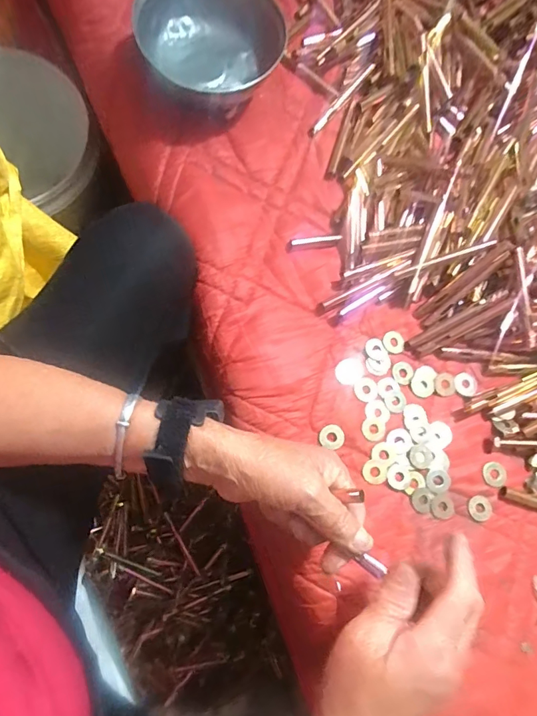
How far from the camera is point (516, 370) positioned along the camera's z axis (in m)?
0.457

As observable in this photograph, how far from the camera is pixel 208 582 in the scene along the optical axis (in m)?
0.616

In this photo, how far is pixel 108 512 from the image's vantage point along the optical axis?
64.8 centimetres

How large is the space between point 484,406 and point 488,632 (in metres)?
0.191

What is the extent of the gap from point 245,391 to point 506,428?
0.244 meters

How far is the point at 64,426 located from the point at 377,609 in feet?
0.779

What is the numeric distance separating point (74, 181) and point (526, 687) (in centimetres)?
74.9

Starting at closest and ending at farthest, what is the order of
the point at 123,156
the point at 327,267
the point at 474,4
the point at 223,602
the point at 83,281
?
the point at 83,281 → the point at 327,267 → the point at 123,156 → the point at 474,4 → the point at 223,602

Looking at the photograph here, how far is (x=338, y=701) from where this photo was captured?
24.7cm

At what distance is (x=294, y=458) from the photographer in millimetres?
303

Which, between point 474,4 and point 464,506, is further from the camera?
point 474,4

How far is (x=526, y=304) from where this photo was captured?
42.7 centimetres

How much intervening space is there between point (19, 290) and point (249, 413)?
275mm

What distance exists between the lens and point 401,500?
0.398m

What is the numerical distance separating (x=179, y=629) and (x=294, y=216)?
0.582m

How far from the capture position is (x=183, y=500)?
65.0 centimetres

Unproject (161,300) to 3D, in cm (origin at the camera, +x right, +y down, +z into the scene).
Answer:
(-10.6, -5.2, 42.2)

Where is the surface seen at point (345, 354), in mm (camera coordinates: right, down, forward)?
(68, 0, 428)

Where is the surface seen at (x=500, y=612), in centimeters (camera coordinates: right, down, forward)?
(19.3, 21.9, 38.9)

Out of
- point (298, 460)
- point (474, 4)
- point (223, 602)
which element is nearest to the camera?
point (298, 460)

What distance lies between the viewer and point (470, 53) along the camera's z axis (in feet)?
1.735

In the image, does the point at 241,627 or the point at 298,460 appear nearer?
the point at 298,460
